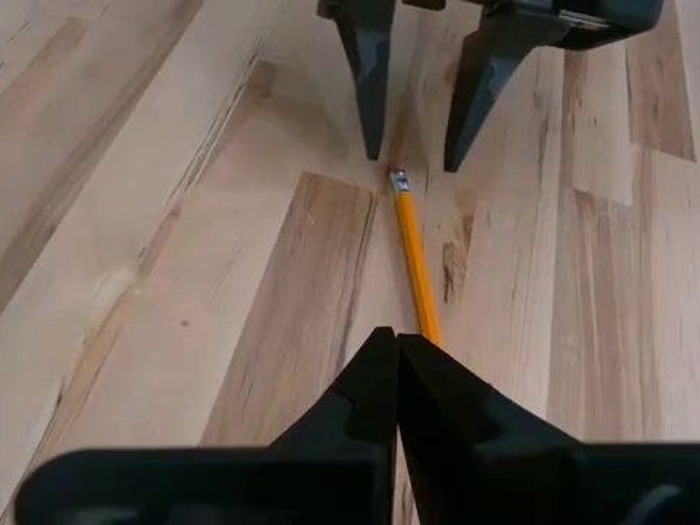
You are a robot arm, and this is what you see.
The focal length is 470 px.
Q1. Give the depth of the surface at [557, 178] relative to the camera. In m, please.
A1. 0.257 m

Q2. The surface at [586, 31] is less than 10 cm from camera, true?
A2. no

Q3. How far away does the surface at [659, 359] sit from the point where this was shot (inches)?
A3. 8.5 in

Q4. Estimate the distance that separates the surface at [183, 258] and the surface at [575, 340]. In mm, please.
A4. 178 mm

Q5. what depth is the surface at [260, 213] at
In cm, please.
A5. 21.8 cm

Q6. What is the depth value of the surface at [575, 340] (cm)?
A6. 21.4 cm

